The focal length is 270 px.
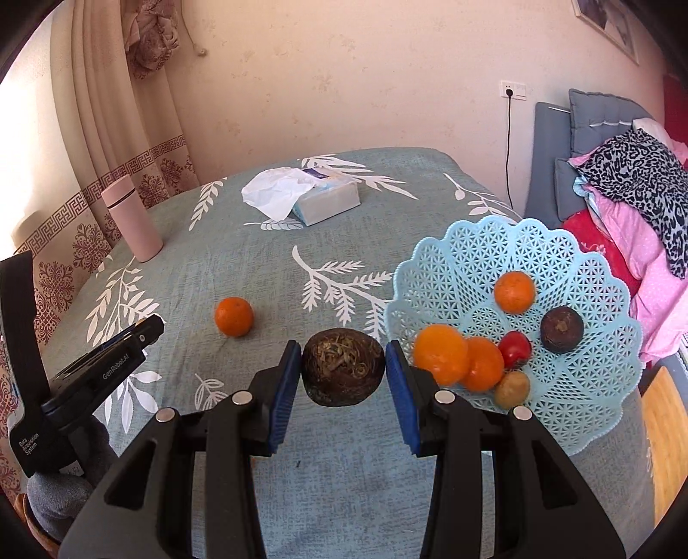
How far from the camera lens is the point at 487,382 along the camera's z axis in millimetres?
150

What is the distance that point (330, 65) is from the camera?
0.78 metres

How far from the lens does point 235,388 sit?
0.20 meters

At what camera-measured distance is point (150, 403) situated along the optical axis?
0.19 meters

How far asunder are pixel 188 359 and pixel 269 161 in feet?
3.25

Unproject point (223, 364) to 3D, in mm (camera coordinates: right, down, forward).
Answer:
(-109, 76, 221)

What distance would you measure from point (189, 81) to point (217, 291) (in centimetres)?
105.0

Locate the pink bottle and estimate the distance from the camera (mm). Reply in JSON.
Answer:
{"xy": [132, 224], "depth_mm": 347}

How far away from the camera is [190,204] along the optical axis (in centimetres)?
49.4

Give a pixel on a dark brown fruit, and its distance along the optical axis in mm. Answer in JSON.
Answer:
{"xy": [343, 366], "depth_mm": 108}

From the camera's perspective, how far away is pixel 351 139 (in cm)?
99.0

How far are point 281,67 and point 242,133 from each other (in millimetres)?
322

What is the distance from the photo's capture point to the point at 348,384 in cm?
10.7

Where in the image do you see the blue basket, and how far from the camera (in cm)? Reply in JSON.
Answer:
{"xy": [495, 250], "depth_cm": 22.6}

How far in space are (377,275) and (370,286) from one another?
17 millimetres

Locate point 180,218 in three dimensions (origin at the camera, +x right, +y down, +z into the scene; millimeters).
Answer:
(-336, -134, 470)

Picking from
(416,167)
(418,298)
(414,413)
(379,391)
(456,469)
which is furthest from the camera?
(416,167)

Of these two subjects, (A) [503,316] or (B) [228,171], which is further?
(B) [228,171]

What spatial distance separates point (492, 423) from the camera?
0.07 metres
